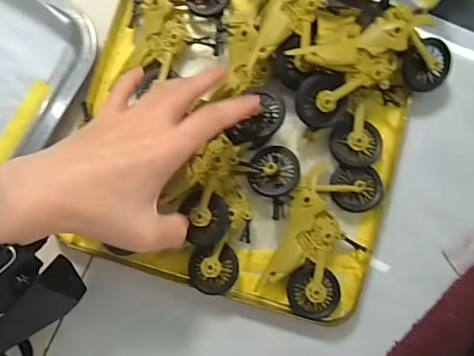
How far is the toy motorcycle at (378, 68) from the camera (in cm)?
31.1
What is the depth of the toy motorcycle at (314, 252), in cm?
31.7
